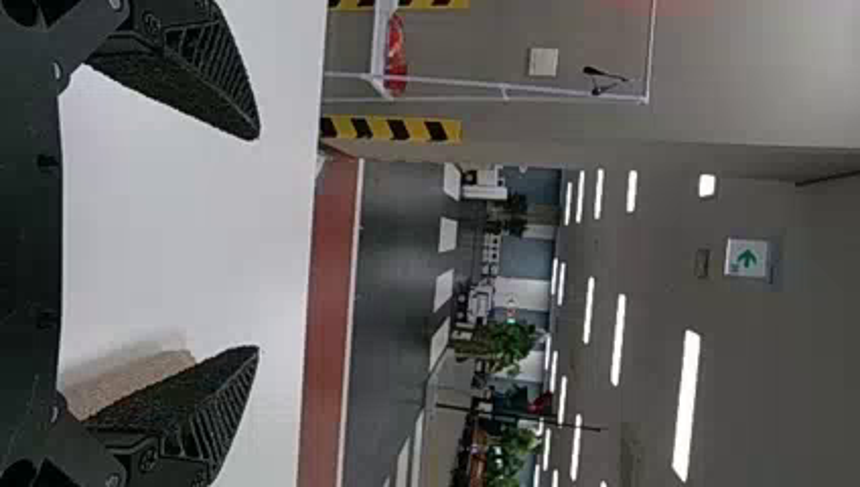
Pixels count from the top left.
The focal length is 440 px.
Q: I'd like to know the width of the small white label seen at column 747, row 252.
A: about 24 cm
